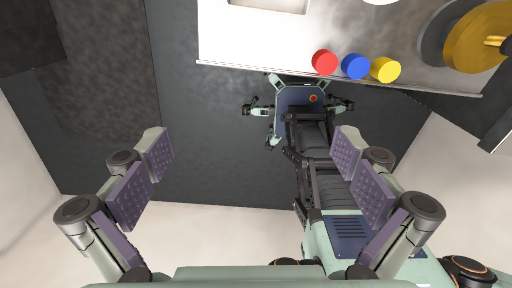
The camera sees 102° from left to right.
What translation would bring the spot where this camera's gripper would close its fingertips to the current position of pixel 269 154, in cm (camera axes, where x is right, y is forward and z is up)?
(12.9, 182.5, -10.1)

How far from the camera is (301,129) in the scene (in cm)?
114.4

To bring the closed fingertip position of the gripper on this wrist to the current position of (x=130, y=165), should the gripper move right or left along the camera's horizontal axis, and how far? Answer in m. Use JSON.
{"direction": "left", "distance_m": 0.060}

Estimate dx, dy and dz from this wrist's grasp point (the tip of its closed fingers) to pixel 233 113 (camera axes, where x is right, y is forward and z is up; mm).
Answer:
(-183, 1585, 249)

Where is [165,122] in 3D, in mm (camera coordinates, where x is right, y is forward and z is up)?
(-763, 1765, 181)

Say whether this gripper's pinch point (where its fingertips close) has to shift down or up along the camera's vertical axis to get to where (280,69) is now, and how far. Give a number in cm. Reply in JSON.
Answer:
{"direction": "up", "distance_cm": 24.2}

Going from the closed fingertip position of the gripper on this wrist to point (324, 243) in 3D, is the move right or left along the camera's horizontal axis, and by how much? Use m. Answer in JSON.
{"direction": "right", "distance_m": 0.177}

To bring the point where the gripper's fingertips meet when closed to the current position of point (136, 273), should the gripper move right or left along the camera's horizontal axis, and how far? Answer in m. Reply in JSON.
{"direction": "left", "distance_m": 0.026}

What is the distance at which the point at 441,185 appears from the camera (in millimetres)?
1599

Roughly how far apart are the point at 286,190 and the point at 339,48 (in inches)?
69.55

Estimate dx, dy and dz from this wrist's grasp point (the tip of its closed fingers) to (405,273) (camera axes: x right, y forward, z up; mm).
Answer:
(339, 331, -294)

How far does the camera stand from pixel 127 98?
63.99 inches

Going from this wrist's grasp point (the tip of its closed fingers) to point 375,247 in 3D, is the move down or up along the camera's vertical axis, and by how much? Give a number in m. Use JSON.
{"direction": "down", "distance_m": 0.036}

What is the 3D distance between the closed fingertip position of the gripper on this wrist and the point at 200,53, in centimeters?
62.1

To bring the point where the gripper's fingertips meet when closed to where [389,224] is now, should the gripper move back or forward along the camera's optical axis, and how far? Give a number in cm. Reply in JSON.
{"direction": "back", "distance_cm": 6.6}

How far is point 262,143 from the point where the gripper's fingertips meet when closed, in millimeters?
1756

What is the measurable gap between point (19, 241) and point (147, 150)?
2.723 metres

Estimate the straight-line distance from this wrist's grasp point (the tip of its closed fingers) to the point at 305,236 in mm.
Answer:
623

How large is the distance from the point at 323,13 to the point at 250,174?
1.663 meters

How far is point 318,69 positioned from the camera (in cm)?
63.9
